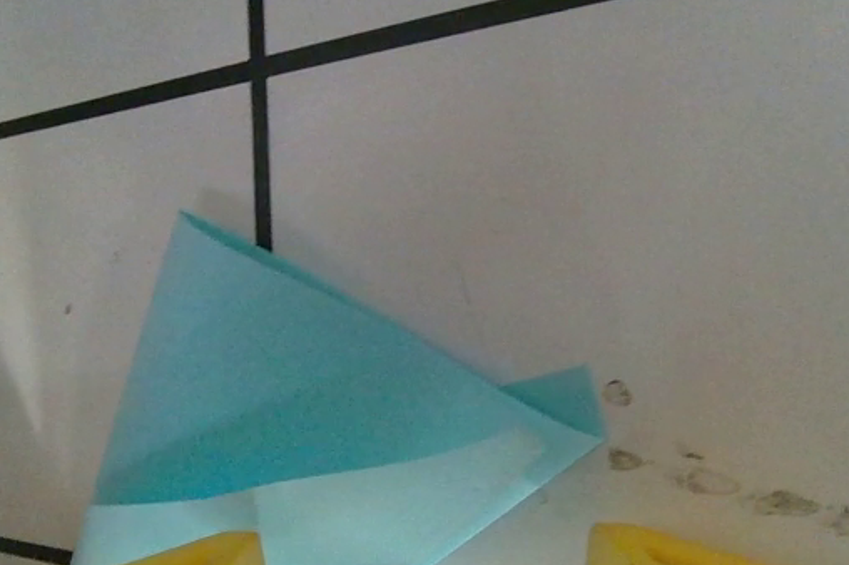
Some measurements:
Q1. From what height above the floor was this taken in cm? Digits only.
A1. 10

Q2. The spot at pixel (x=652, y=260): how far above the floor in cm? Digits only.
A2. 0

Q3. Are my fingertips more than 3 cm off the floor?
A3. No.

